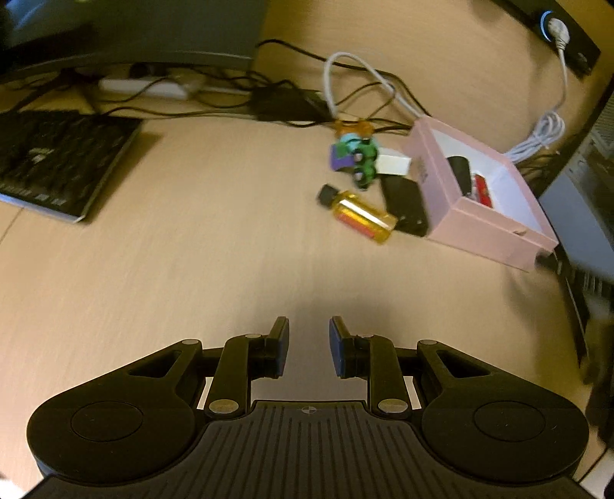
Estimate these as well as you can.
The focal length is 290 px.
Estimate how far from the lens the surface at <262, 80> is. Approx. 15.5 in
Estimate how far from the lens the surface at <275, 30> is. Approx. 13.1 in
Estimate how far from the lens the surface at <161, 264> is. Approx. 8.2 in
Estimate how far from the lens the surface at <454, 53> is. Approx. 12.9 in
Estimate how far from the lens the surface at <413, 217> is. Approx. 11.8 in
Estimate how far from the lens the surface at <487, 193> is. Approx. 15.1 in
